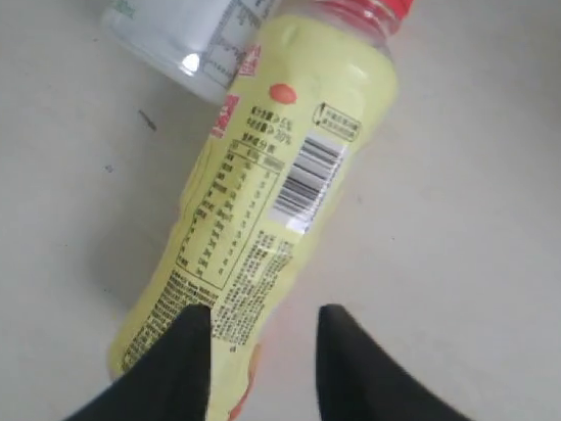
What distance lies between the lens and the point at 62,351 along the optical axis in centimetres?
27.0

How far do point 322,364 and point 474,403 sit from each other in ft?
0.545

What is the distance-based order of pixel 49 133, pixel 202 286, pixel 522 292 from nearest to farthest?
pixel 202 286 < pixel 522 292 < pixel 49 133

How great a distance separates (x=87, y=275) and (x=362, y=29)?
18.6cm

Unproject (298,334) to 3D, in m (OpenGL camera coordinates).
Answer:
(0.009, -0.062, -0.254)

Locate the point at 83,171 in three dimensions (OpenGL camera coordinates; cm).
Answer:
(-10.6, 2.1, -26.9)

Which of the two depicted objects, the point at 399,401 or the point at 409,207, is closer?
the point at 399,401

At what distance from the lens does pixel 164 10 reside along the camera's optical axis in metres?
0.202

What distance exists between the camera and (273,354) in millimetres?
256

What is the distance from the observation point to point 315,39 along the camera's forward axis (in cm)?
19.0

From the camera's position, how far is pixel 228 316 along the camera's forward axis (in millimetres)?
194

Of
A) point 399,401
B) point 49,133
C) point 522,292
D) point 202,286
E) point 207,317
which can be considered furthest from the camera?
point 49,133

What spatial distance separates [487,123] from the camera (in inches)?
9.55

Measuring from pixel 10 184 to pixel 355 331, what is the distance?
0.787 feet

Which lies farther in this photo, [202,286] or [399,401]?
[202,286]

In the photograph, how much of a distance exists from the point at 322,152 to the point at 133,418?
0.135 m

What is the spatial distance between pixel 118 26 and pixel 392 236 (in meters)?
0.157

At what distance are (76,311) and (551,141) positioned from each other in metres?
0.252

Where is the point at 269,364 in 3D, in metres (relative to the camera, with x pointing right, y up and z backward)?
(-0.006, -0.078, -0.256)

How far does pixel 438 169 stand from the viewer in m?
0.245

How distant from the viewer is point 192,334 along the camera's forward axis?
0.323ft

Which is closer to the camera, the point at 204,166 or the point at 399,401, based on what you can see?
the point at 399,401

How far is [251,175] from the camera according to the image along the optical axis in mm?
187
